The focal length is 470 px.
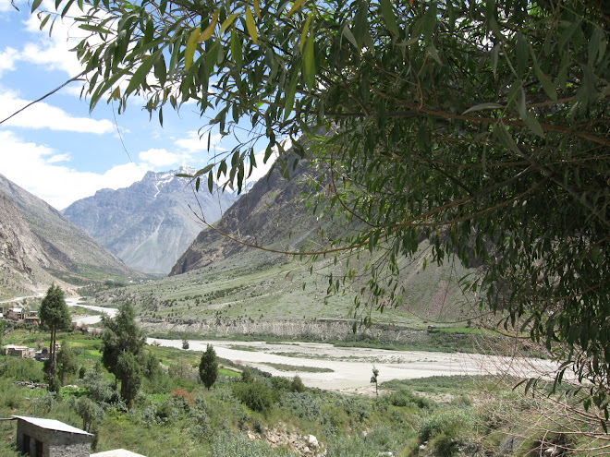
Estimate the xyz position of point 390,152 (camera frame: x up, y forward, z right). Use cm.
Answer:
(46, 283, 51)

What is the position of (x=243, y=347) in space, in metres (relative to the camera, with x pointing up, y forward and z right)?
(-14.65, 57.69, -7.55)

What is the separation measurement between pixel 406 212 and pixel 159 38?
2411 millimetres

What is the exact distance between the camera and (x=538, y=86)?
2.50m

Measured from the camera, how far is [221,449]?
48.7 feet

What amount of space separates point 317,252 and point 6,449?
11699 mm

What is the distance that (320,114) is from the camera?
202 centimetres

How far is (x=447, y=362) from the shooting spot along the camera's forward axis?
43.7m

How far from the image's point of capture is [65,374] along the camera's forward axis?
22094mm

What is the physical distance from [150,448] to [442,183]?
15610 millimetres

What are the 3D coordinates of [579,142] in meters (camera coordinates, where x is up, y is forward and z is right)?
(0.45, 2.46, 1.43)

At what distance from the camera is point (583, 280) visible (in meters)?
2.96

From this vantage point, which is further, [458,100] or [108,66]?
[458,100]

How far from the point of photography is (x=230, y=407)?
2122 centimetres

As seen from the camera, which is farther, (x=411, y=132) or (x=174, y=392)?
(x=174, y=392)

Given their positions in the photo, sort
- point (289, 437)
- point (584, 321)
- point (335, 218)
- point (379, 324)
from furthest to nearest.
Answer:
point (379, 324) → point (289, 437) → point (335, 218) → point (584, 321)

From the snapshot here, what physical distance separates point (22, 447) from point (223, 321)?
67084mm

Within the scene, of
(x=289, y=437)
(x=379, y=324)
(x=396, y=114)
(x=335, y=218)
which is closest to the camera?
(x=396, y=114)

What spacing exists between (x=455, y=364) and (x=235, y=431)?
1103 inches

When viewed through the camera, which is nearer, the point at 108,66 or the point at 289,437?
the point at 108,66

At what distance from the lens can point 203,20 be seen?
160 cm

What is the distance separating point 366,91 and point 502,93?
2.81ft

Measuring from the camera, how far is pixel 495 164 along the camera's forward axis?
99.2 inches
